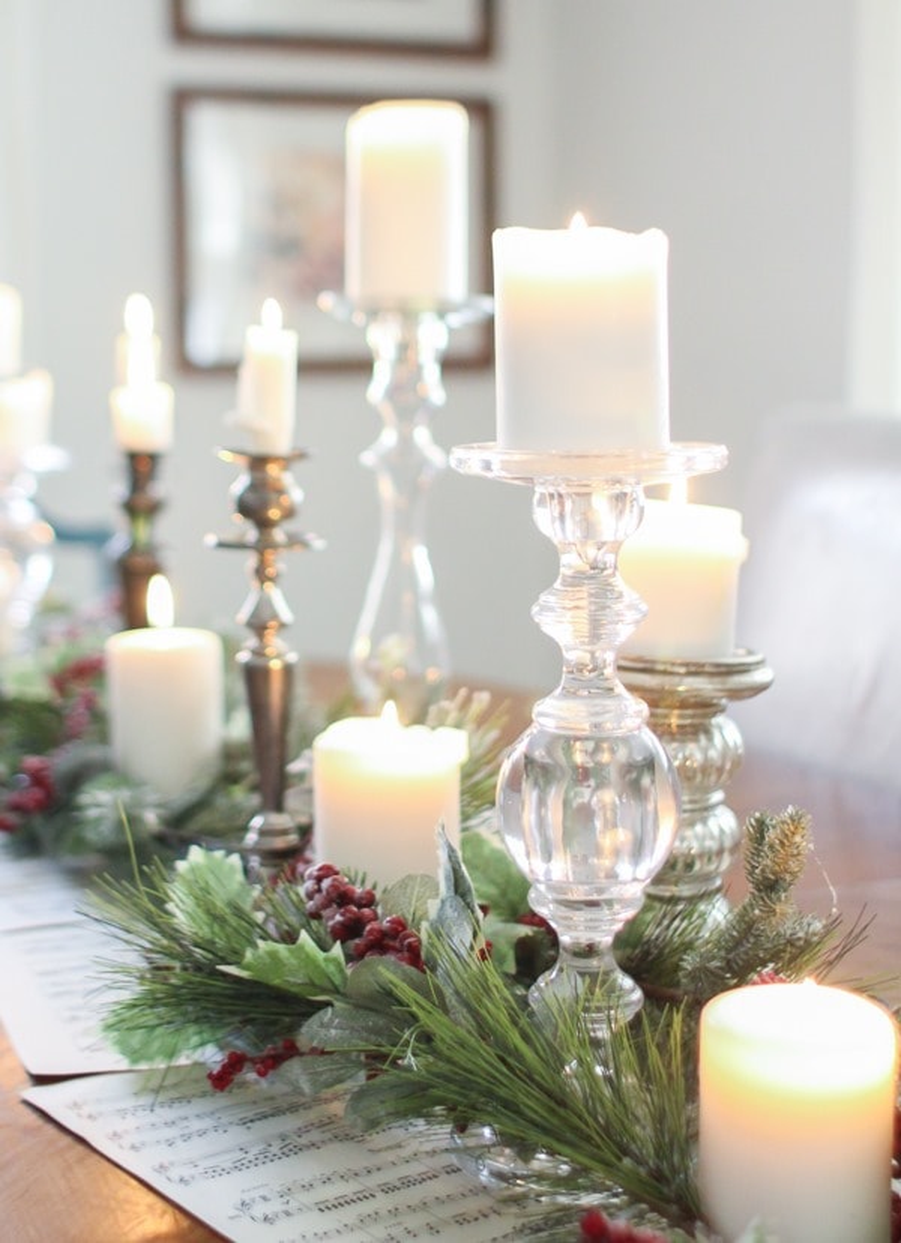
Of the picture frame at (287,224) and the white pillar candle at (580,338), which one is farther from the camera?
The picture frame
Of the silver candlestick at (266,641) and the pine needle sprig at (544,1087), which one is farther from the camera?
The silver candlestick
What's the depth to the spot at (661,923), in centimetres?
128.6 cm
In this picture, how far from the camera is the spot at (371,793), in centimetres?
135.2 cm
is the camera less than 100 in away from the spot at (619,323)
Yes
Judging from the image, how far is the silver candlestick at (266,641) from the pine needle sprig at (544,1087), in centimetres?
49.7 cm
